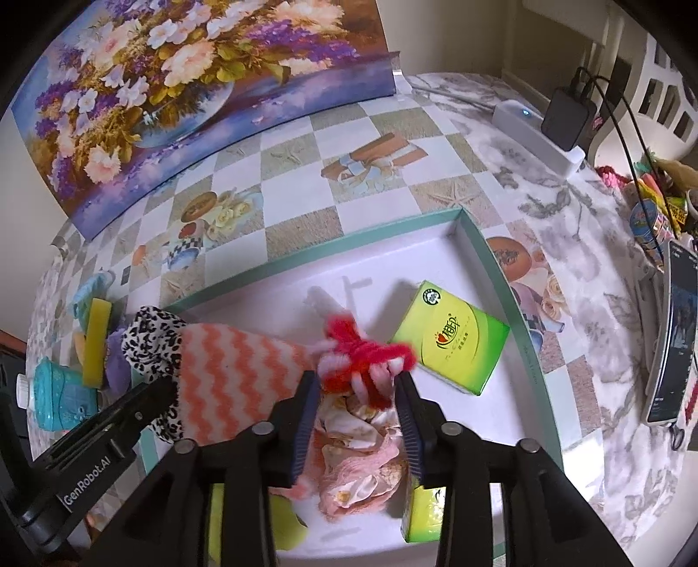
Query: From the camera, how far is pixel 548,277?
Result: Approximately 0.171 meters.
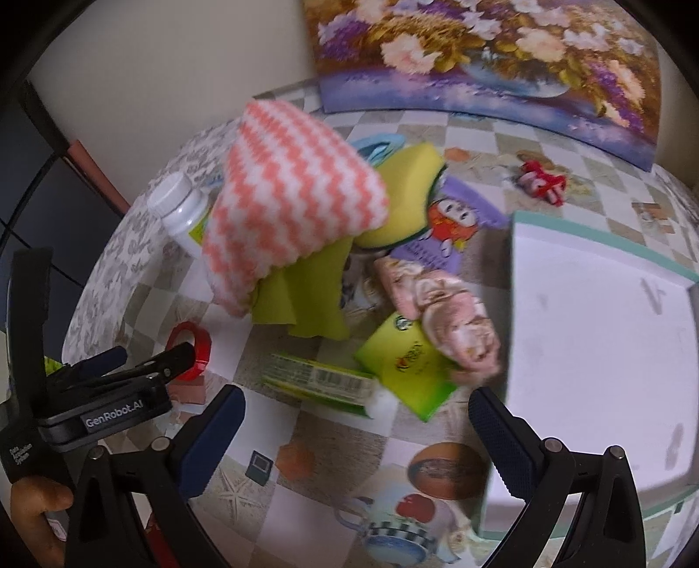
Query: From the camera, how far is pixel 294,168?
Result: Approximately 0.134 meters.
